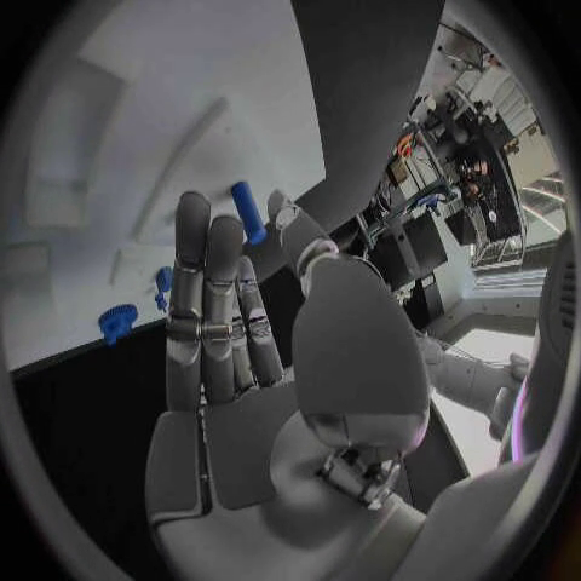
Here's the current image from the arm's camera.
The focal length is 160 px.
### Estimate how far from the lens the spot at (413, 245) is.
Around 0.836 metres

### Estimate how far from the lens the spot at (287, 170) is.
Around 0.151 metres

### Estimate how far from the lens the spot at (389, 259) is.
Around 1.008 metres

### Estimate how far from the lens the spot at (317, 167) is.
Around 0.176 metres

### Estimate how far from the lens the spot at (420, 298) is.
Around 2.439 metres

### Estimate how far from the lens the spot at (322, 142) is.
Around 0.145 metres

